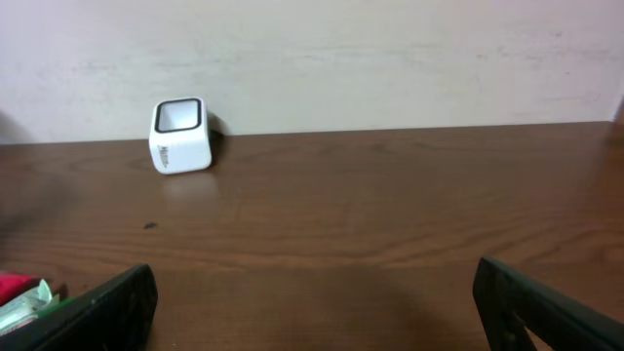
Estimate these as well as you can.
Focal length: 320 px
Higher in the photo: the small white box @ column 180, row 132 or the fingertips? the small white box @ column 180, row 132
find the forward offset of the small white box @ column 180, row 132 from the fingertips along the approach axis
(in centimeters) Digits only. 38.3
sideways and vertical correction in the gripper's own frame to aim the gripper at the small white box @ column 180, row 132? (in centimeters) left by 19.5; down by 6.8
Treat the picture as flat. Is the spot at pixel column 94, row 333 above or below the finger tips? below
